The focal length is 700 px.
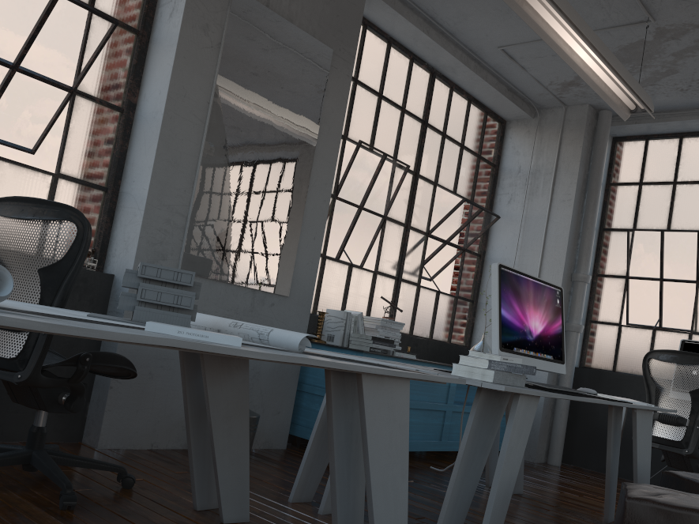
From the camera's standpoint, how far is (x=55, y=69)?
3.57 meters

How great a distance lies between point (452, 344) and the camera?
6245mm

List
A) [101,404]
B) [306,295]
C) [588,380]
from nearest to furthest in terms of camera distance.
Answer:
[101,404] → [306,295] → [588,380]

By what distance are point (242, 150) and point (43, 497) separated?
2.25 m

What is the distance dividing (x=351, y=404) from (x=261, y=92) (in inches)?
100

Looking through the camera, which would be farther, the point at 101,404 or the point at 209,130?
the point at 209,130

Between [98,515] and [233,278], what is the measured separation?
1.87m

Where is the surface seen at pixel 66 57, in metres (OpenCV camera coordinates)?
(-1.41, -1.02, 3.55)

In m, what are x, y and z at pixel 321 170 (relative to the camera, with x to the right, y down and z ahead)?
(-0.19, -0.60, 4.65)

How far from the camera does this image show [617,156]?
685 centimetres

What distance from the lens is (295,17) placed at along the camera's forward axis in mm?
4412

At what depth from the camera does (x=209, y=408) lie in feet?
8.35

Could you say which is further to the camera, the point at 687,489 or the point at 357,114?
the point at 357,114

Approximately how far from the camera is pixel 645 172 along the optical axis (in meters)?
6.64

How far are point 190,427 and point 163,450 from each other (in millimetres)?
1285

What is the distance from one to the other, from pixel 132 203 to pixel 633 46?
3.79m

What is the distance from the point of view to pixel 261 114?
4221 millimetres

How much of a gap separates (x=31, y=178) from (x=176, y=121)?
2.60 feet

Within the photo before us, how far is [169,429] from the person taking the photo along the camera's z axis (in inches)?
152

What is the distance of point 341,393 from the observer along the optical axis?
2.14 m

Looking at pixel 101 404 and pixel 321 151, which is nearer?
pixel 101 404

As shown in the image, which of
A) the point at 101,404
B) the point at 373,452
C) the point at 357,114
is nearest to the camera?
the point at 373,452

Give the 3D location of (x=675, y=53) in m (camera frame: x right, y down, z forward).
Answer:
(2.41, -1.54, 5.23)
